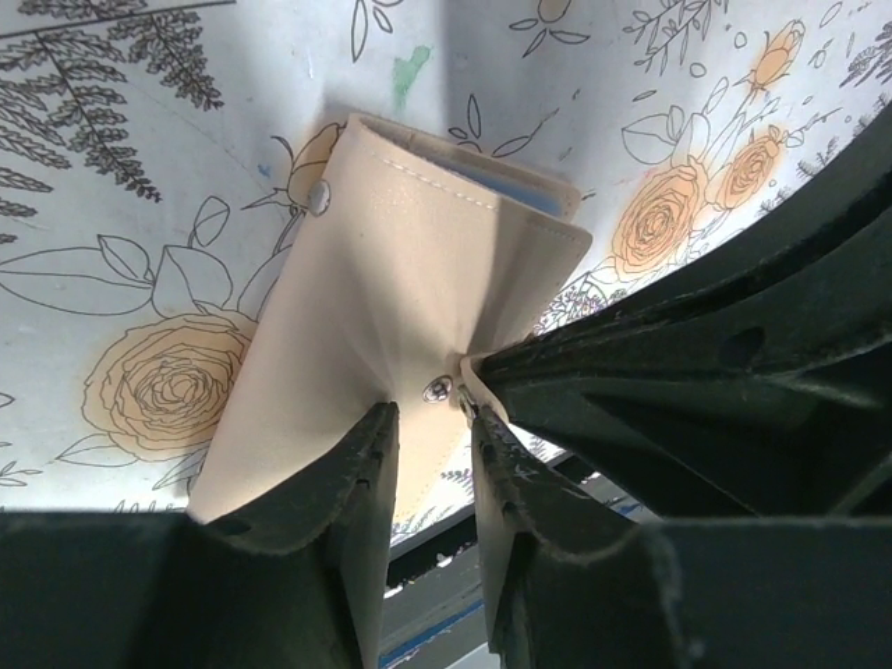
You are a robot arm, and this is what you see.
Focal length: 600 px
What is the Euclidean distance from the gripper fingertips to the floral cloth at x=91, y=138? approx. 9.2 centimeters
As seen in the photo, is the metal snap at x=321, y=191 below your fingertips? no
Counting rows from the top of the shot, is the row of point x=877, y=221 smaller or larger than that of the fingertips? smaller
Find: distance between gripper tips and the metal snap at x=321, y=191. approx. 6.4 centimeters
